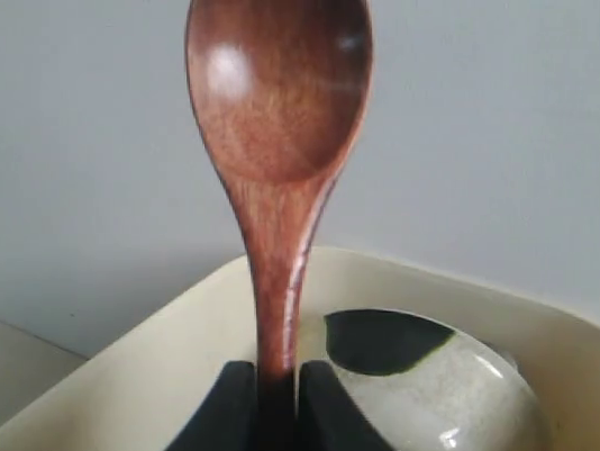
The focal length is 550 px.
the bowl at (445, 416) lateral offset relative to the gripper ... right: 6.5 centimetres
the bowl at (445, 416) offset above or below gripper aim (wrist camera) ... down: 6.0 centimetres
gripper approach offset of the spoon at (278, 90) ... 1.1 centimetres
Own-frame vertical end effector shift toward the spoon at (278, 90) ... up
